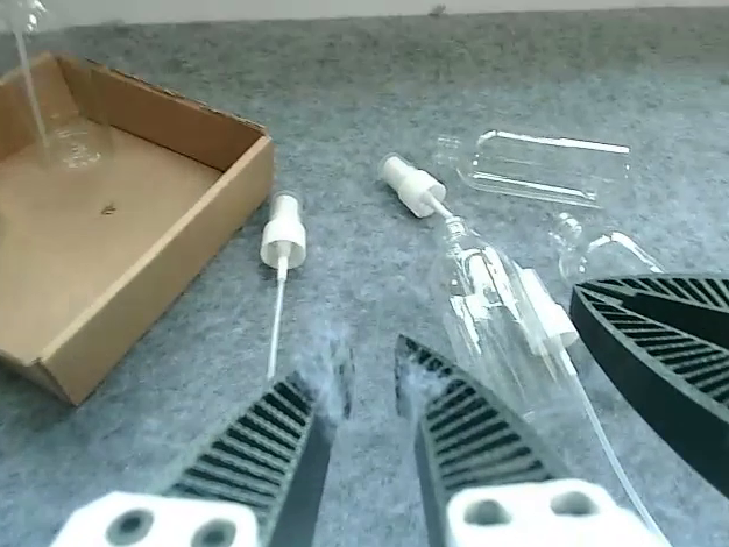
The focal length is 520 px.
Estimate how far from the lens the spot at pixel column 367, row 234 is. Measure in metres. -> I'd estimate 0.297 metres.
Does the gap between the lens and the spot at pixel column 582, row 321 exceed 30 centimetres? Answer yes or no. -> No
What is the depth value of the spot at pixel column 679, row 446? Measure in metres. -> It's about 0.118 metres away.
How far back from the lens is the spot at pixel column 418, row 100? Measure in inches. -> Close to 15.0 inches.
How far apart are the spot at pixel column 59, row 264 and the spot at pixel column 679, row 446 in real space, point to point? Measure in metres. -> Somewhere around 0.268 metres.
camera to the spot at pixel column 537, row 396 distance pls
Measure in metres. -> I'd say 0.245 metres.
